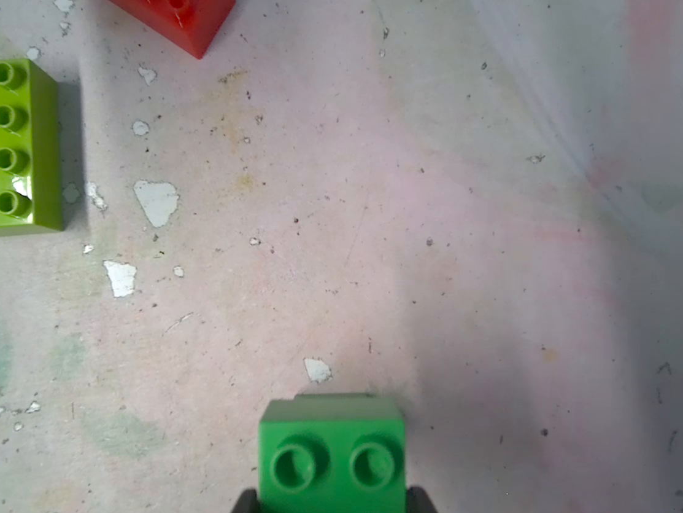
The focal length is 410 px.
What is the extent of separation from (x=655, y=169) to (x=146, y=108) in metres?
0.24

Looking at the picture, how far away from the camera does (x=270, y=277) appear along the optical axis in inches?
7.37

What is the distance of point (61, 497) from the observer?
6.70 inches

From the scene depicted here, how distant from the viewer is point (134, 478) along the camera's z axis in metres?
0.17

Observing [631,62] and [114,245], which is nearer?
[114,245]

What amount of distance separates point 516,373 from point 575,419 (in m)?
0.03

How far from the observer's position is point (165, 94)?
19.0 cm

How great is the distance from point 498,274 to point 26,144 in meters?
0.21

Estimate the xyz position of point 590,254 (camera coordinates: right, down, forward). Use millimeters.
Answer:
(118, 0, 204)

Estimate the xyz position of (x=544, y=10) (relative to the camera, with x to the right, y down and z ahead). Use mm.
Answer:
(99, -113, 213)

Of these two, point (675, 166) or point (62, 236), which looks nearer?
point (62, 236)

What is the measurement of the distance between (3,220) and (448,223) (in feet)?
0.62

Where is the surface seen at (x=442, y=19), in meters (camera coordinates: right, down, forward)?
(0.048, -0.107, 0.207)

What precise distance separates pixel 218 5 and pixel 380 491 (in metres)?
0.19

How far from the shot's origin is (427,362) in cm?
19.1

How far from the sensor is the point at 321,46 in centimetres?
19.9

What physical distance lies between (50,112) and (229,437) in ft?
0.51

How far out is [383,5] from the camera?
204mm

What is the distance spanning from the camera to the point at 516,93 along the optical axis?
0.681 feet

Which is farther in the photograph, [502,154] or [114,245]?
[502,154]

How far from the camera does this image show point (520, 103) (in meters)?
0.21
